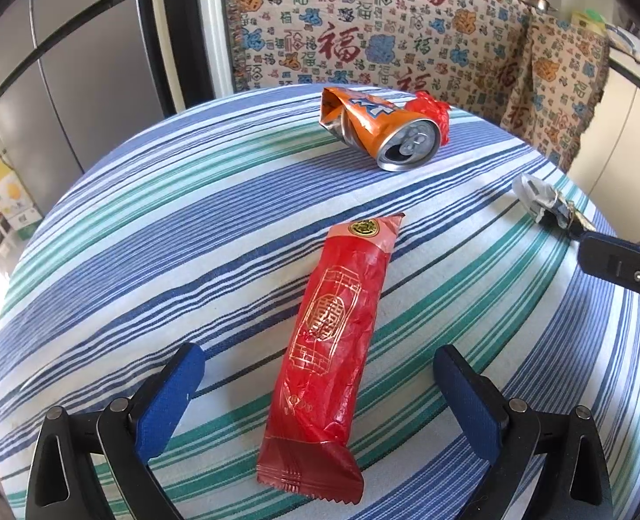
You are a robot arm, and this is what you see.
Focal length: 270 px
Compare the depth of pixel (217, 385) and the round counter located at (145, 225). Which is farther? round counter located at (145, 225)
Compare the depth of pixel (139, 113) and pixel (214, 393). Which is farther? pixel (139, 113)
Compare the depth of pixel (168, 223) and pixel (342, 177). Which is farther? pixel (342, 177)
